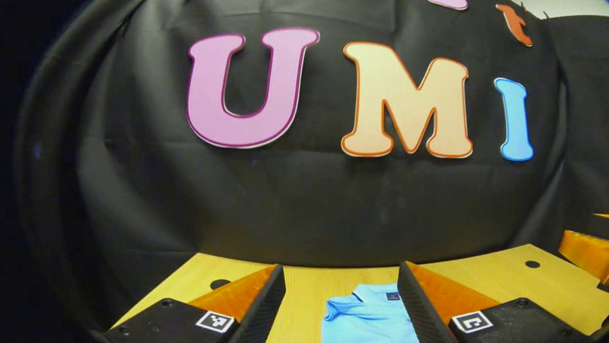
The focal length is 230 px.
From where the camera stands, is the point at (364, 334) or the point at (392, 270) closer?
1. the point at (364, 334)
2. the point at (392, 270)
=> 1.
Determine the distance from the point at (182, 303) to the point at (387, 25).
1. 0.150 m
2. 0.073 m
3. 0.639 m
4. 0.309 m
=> 3.
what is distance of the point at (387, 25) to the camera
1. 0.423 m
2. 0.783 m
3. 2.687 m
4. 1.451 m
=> 1.
